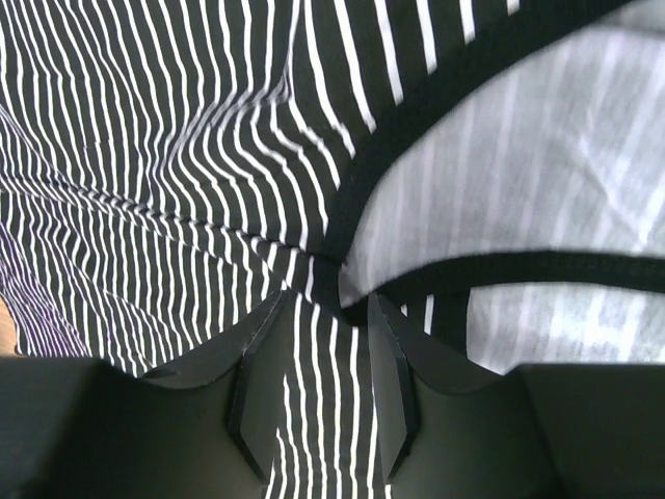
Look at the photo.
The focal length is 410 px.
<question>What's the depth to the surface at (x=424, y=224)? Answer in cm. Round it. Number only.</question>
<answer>15</answer>
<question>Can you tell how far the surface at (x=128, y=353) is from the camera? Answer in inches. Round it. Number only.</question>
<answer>12</answer>
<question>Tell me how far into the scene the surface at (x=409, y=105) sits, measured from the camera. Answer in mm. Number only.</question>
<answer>136</answer>
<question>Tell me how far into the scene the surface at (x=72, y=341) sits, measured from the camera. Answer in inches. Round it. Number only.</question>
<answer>13</answer>
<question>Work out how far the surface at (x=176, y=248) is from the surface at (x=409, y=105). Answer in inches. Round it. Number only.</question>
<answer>6</answer>
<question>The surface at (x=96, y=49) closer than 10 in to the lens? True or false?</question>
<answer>True</answer>
